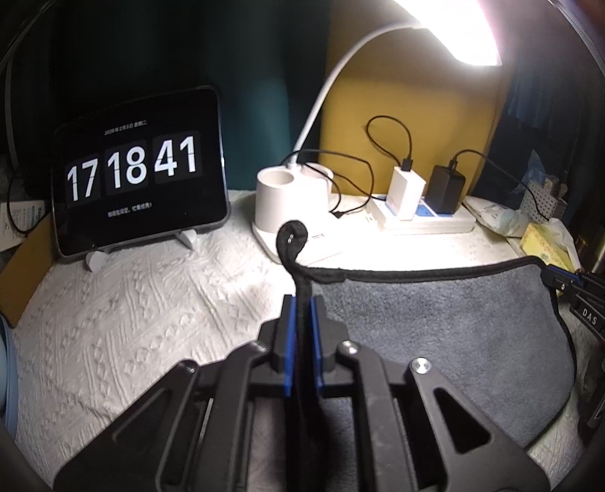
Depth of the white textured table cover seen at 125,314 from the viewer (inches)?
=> Roughly 6.6 in from the viewpoint.
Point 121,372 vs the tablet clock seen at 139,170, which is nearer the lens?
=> That's point 121,372.
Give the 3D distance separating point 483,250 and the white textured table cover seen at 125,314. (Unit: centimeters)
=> Approximately 48.4 cm.
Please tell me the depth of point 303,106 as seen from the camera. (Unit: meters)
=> It's 0.277 m away.
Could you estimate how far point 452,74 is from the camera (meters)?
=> The depth is 0.202 m.
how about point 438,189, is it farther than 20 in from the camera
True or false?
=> false
